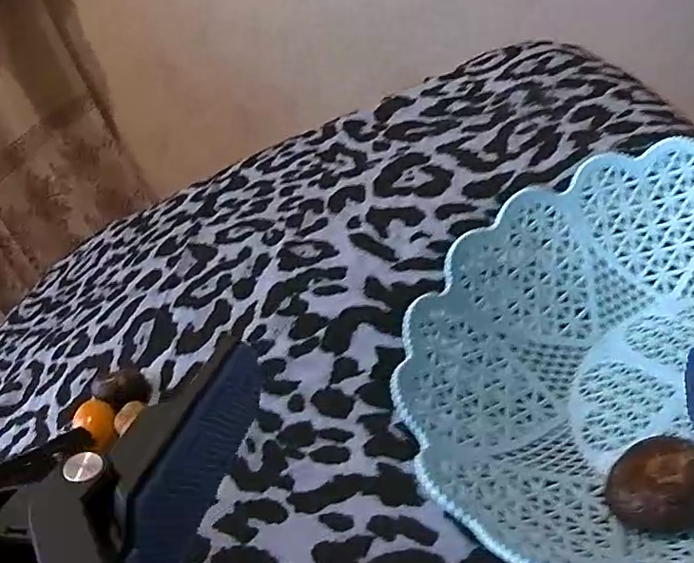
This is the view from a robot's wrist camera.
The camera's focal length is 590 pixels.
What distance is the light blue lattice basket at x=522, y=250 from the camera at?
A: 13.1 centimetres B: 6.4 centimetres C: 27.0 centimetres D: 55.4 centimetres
C: 27.0 centimetres

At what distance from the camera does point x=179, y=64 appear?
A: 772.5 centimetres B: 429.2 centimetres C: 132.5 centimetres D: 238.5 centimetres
C: 132.5 centimetres

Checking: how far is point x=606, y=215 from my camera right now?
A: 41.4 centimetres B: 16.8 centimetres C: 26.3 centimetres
C: 26.3 centimetres

